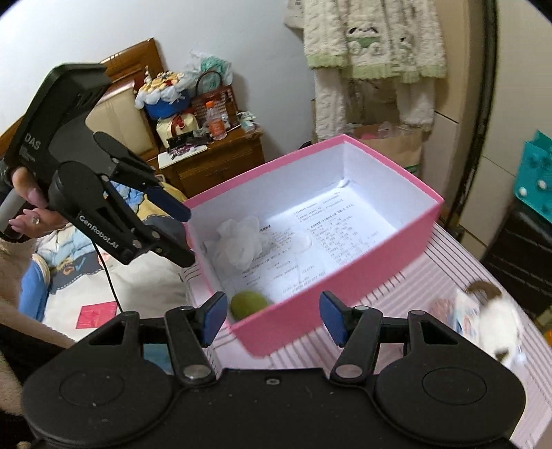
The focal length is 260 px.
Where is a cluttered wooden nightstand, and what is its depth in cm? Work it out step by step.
Position in the image: (214, 159)
Endpoints: (170, 183), (261, 140)
Size in pixels = √((261 - 170)² + (183 - 140)²) = 101 px
Physical size ≈ 43.8 cm
Depth = focal length × physical size / size in pixels = 260 × 43.8 / 101 = 112.8 cm
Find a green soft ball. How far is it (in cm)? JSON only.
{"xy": [248, 304], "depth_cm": 30.7}
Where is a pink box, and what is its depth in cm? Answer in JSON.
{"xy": [345, 273], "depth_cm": 23.8}
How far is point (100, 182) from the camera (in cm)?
16.1
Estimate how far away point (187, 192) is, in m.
1.10
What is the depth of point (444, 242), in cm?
34.6
